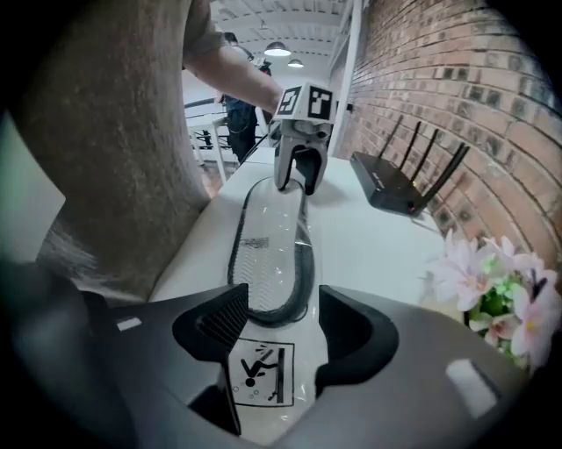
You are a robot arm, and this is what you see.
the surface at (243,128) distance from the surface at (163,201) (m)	1.428
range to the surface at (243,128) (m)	1.208
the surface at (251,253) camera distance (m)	0.192
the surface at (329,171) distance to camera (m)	0.377
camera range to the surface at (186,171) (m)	0.199
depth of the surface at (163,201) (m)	0.160
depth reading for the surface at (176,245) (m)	0.195
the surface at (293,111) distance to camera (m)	0.168
